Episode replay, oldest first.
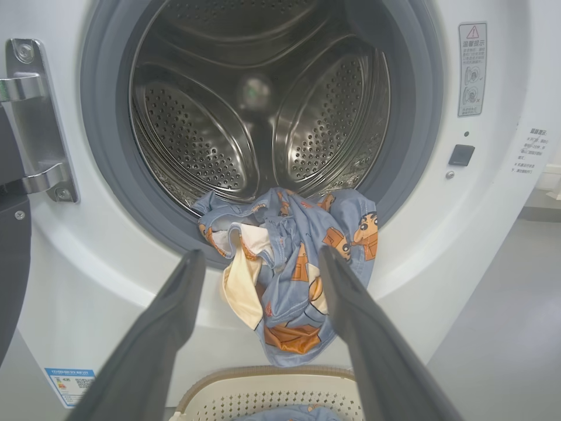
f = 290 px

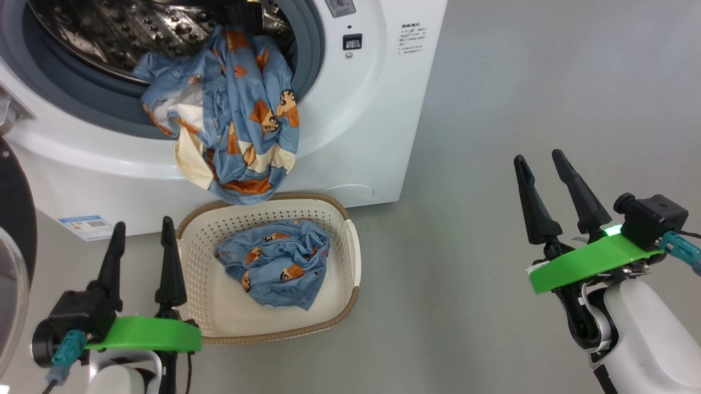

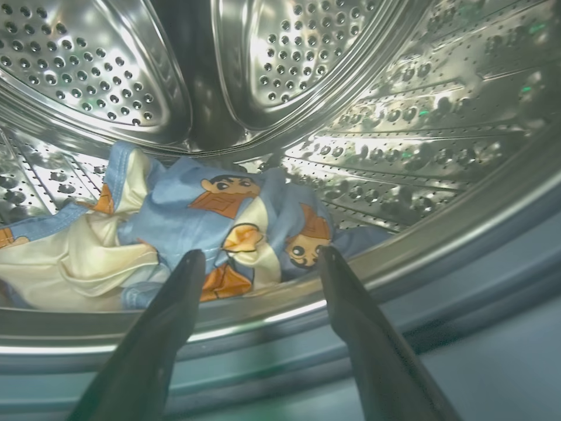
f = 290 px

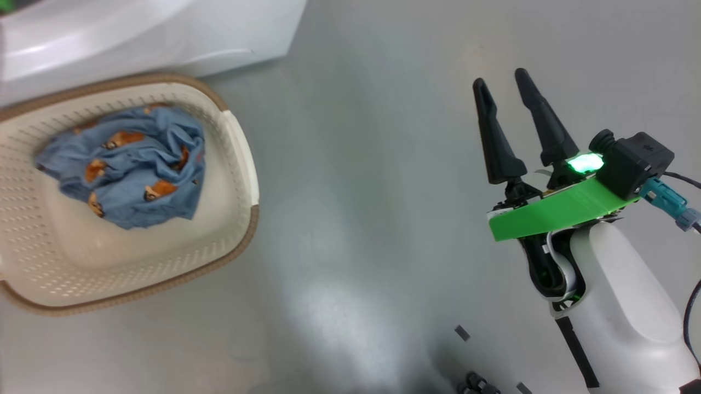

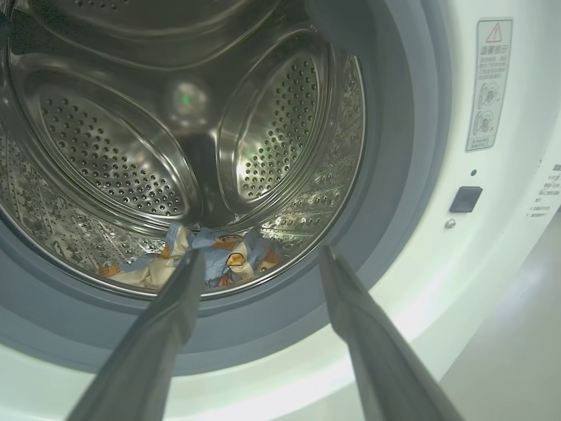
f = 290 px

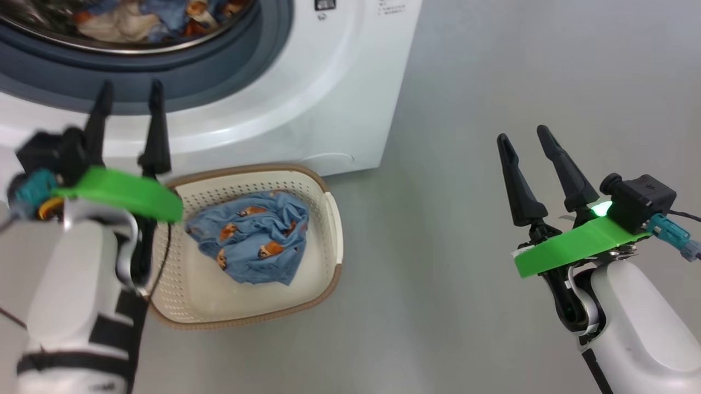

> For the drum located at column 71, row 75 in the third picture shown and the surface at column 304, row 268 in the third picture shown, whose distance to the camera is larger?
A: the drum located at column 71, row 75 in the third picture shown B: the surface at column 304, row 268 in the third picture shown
A: the drum located at column 71, row 75 in the third picture shown
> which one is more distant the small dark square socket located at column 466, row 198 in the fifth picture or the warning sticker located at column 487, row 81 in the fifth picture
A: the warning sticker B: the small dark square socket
B: the small dark square socket
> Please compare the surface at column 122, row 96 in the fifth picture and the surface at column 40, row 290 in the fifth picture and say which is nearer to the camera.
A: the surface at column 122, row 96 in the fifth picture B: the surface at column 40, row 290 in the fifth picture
B: the surface at column 40, row 290 in the fifth picture
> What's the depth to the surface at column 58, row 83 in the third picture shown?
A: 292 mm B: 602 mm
A: 292 mm
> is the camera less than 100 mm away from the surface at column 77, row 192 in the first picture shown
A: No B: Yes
A: No
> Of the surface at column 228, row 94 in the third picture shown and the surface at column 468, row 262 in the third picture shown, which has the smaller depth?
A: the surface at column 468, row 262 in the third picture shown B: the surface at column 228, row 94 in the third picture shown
A: the surface at column 468, row 262 in the third picture shown
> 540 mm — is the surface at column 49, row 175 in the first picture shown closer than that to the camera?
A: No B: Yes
B: Yes
